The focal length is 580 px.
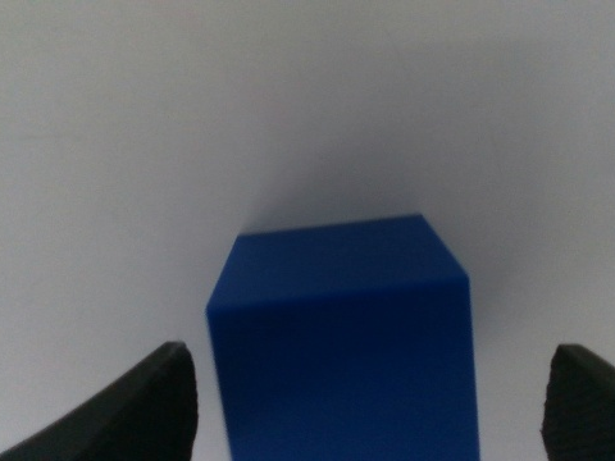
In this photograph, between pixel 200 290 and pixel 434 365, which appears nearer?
pixel 434 365

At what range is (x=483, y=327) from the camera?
17.4cm

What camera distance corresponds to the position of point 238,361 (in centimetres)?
12.0

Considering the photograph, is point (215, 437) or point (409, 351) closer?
point (409, 351)

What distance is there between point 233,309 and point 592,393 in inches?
2.66

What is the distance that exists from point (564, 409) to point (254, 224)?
0.095 m

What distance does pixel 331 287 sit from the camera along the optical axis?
4.78 inches

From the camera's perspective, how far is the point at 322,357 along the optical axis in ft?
0.395

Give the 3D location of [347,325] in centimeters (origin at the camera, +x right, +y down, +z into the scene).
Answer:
(0.8, 2.0, 11.8)

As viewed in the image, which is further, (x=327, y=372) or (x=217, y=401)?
(x=217, y=401)

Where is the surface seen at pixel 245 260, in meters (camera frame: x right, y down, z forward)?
(-0.016, 0.008, 0.146)

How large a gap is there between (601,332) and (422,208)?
2.69 inches

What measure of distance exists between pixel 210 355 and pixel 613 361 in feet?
0.407

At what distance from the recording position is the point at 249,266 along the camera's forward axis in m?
0.141

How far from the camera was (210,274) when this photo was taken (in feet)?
0.579

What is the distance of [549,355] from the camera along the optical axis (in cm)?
17.5

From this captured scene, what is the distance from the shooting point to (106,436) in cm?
8.2

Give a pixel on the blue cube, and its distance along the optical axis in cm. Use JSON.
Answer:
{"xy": [342, 339], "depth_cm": 11.9}
